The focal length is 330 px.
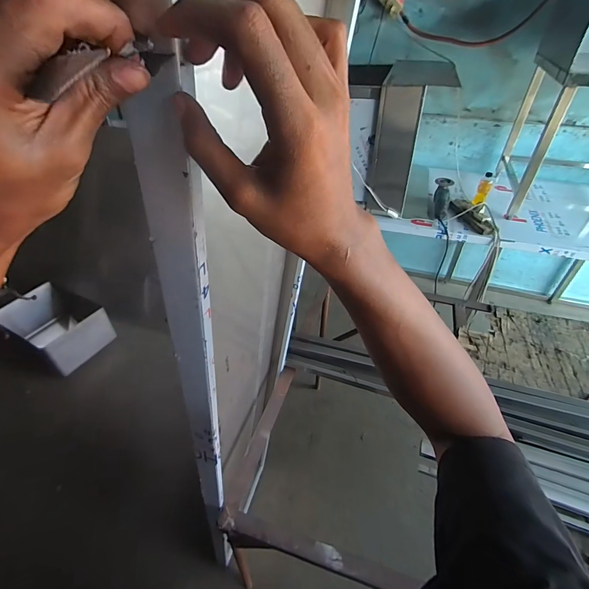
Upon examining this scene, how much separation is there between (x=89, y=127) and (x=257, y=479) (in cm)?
160.6

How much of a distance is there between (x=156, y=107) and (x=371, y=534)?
1771 millimetres

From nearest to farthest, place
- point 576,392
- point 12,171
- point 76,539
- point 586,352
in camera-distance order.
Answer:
point 12,171 < point 576,392 < point 586,352 < point 76,539

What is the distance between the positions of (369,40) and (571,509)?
6.937 ft

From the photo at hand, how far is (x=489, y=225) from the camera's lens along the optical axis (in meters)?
1.440

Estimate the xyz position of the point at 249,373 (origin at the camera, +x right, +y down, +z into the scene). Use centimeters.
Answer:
(-13.3, 23.3, 98.2)

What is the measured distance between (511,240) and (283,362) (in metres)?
1.229

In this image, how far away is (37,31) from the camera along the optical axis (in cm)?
12.2

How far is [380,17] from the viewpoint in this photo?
67.22 inches

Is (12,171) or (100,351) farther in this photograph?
(100,351)

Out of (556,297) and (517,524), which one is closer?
(517,524)

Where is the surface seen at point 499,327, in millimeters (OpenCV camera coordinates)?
(691, 111, 1115)

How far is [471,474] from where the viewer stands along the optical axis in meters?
0.264

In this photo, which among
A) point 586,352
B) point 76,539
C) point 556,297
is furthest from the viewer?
point 556,297

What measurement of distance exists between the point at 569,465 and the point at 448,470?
0.714m

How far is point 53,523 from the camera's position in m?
1.549

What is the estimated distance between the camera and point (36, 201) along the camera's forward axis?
0.563 ft

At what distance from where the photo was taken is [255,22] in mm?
130

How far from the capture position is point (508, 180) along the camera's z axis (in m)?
1.772

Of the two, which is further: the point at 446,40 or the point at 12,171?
the point at 446,40

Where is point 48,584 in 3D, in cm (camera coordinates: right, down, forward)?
(-105.0, 123.6, 141.2)

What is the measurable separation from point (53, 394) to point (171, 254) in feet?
6.947

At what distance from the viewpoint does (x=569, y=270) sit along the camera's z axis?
2.088m
